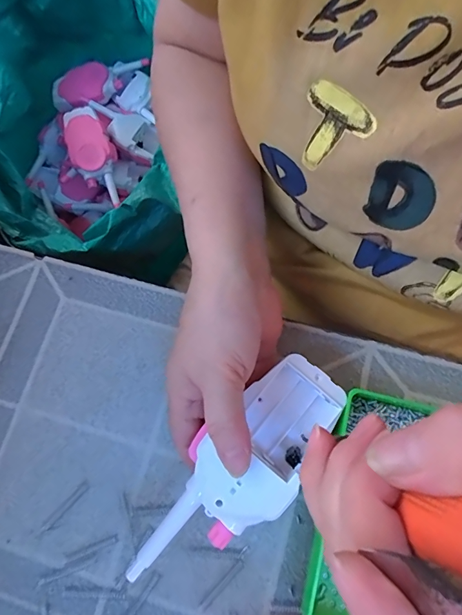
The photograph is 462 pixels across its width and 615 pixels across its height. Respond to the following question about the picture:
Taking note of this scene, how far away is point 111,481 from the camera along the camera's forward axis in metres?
0.27

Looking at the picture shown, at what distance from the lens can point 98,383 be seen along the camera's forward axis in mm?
291

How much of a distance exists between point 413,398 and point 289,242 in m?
0.15

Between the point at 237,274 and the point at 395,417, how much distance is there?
144 mm

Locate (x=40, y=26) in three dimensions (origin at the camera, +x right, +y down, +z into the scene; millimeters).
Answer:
(-278, -409, 548)

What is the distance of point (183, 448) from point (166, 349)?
78mm

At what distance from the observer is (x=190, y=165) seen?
0.912 ft

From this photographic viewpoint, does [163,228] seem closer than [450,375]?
No

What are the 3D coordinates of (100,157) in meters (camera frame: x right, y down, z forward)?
(-0.196, -0.226, 0.569)

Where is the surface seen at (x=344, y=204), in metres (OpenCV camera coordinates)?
(0.067, -0.061, 0.221)

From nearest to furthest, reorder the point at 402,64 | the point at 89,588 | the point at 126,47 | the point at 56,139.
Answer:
the point at 402,64
the point at 89,588
the point at 126,47
the point at 56,139

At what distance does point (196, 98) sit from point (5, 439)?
296 mm

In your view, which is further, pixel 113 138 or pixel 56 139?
pixel 56 139

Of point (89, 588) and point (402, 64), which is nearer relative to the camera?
point (402, 64)

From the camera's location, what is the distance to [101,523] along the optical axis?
26.6 cm

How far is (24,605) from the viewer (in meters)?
0.26

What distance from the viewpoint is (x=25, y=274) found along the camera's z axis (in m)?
0.32

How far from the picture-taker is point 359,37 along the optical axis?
16.3 cm

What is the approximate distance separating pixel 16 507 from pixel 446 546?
0.29 metres

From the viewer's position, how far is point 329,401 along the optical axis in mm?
246

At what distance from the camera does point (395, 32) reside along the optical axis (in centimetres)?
15.4

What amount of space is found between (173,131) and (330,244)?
15.0cm

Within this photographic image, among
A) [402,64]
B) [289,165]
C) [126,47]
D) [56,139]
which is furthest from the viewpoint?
[56,139]
